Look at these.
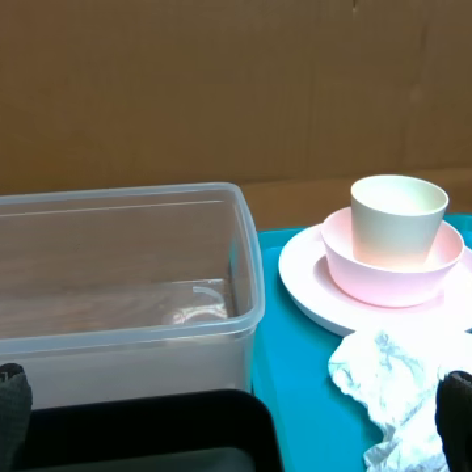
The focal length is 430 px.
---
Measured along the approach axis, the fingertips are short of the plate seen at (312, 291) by 23.7 centimetres.
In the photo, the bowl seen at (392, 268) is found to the right of the gripper.
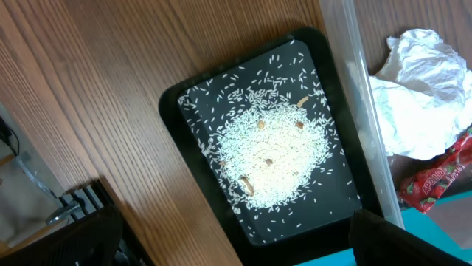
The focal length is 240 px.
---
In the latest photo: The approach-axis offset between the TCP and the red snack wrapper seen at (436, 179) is 14.6 centimetres.
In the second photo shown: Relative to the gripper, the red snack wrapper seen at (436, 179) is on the right.
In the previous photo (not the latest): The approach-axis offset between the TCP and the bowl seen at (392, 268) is 22.9 centimetres.
